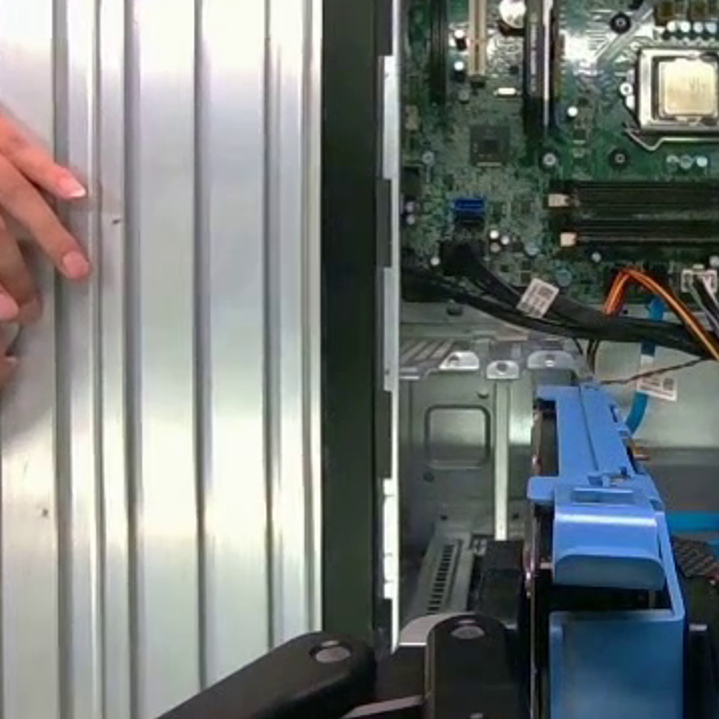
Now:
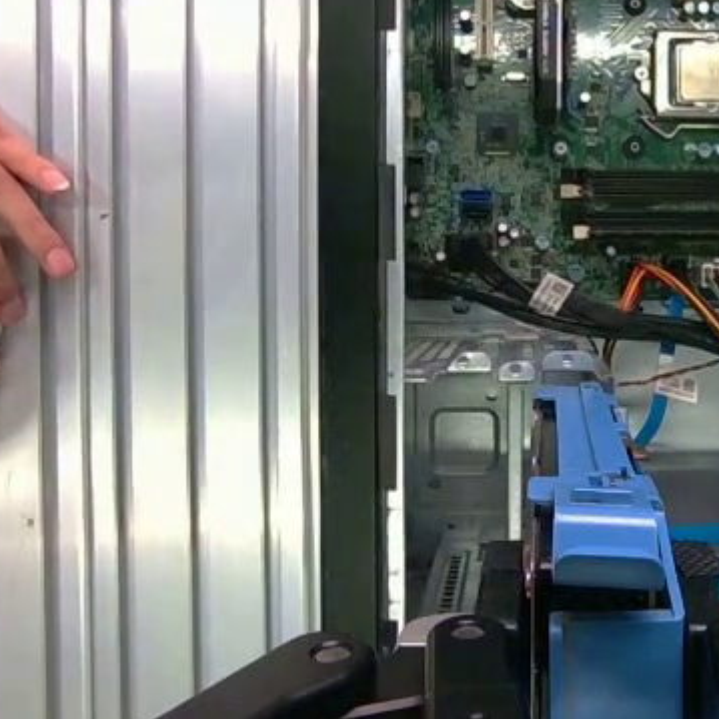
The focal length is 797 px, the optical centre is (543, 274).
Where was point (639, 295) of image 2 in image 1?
[622, 299]
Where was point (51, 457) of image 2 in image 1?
[65, 450]
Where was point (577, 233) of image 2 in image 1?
[564, 240]
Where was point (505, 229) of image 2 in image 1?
[497, 236]
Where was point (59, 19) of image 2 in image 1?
[74, 34]
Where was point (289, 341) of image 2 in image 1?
[291, 341]
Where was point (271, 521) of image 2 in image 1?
[273, 514]
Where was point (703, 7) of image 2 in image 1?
[685, 26]
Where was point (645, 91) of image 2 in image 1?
[630, 105]
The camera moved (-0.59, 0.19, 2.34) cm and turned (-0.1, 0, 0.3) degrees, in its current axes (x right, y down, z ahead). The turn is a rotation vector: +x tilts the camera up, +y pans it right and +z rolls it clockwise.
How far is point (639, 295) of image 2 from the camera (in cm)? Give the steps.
Same point in image 1: (622, 299)
Lens distortion: small
Without the rotation = (622, 299) rotated by (0.1, 0, -0.3) degrees = (622, 297)
Parallax in x = 622 - 639 = -17 px
Pixels from centre = 622 - 543 = 79 px
Depth = (focal length · move right - pixels from centre · move ahead) / parallax = (797 · (-0.59) - 79 · 2.34) / (-17) = (-470.23 - 184.86) / (-17) = -655.09 / (-17) = 38.5 cm
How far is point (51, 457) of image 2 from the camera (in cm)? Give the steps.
Same point in image 1: (65, 450)
Lens distortion: too large to triangulate
Estimated depth ≈ 42.8 cm
